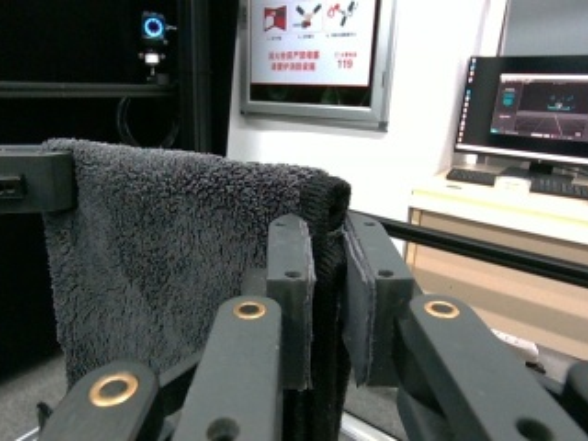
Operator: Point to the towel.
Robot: (x=166, y=248)
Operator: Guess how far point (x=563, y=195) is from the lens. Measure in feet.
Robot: About 4 ft.
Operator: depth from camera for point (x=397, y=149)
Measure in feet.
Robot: About 4 ft.
